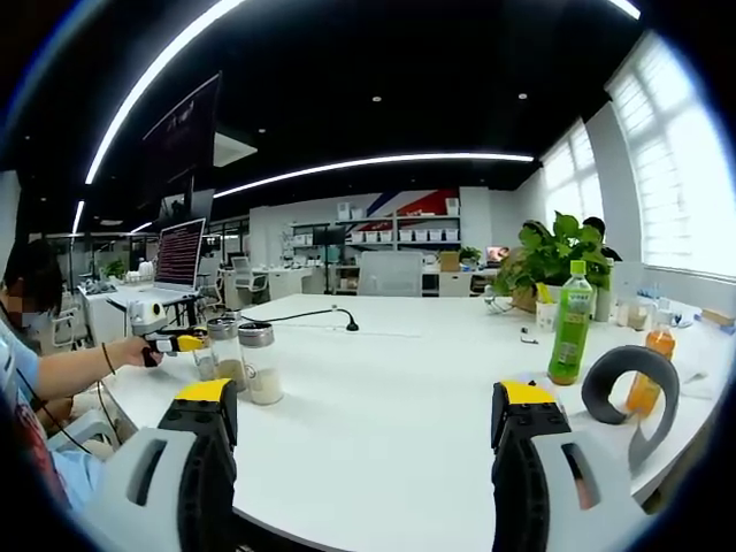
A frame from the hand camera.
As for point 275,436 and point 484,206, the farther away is point 484,206.
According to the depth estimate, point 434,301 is 1129 millimeters from the camera.
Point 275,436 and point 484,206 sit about 5681 millimeters from each other.
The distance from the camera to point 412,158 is 3467 millimeters.
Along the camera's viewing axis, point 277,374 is 339 millimeters out.
